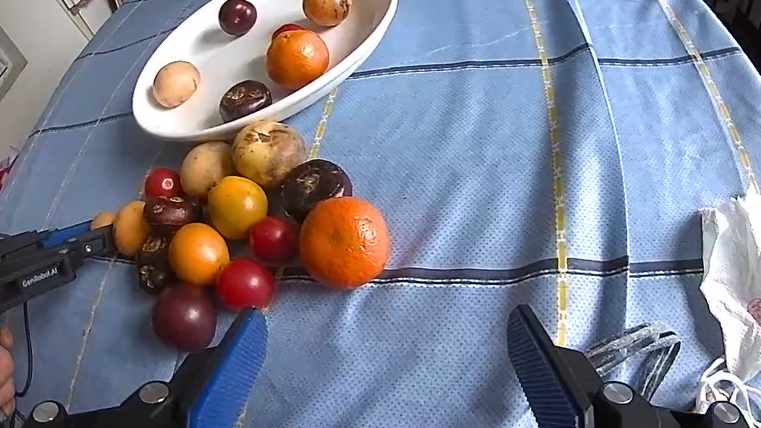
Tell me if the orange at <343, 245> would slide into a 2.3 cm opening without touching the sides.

No.

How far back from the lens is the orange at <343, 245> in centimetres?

18.8 cm.

